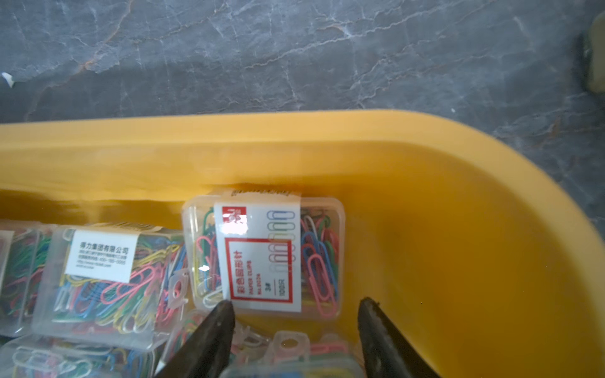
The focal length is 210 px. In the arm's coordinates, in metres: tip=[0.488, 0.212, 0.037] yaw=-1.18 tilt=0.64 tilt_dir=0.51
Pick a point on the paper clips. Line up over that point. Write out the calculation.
Paper clips: pixel (262, 255)
Where the gripper would land: (297, 309)
Gap right in the image ≈ -0.016 m
Gap up in the image ≈ 0.022 m
Image right, in the arm's axes = (cos(yaw), sin(yaw)) = (cos(-1.18), sin(-1.18)) = (0.381, -0.925)
Image up, in the arm's axes = (-sin(yaw), cos(yaw)) = (0.925, 0.381)
Move = gap right · image right + gap up · image up = -0.016 · (0.381, -0.925) + 0.022 · (0.925, 0.381) = (0.014, 0.023) m
Goal = tip + move = (0.488, 0.212) + (0.014, 0.023) = (0.502, 0.235) m
Distance to move = √(0.014² + 0.023²) = 0.027 m
Lined up before the move (within 0.02 m)? 0.027 ≥ 0.02, so no
